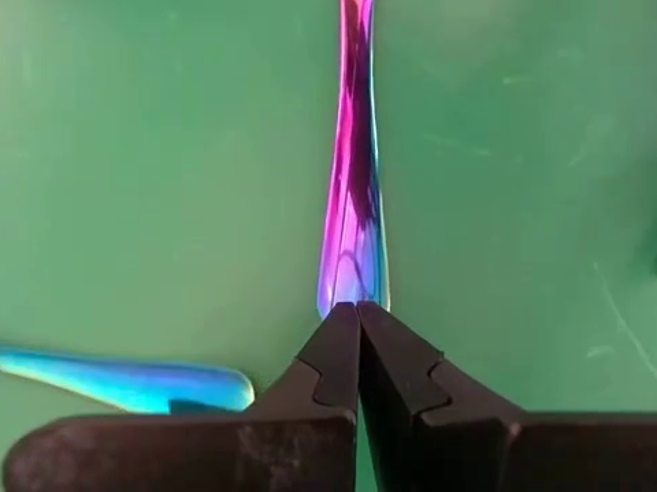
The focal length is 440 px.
From the lens, the blue handle at x=81, y=376 is about 5 in away.
The camera sees pixel x=583, y=239 at a depth of 5 in.
Measured from the camera, pixel x=93, y=205 sits behind pixel x=381, y=347 by 2 in.
When pixel x=368, y=345 and pixel x=233, y=458 are compared by distance to the camera, the closer is pixel x=233, y=458.
The range from the camera to pixel x=160, y=377 is 5 in.
Going straight from pixel x=160, y=377 to pixel x=233, y=458 covers 4 in.
From pixel x=93, y=205 to the blue handle at x=81, y=376 it is 2 in.
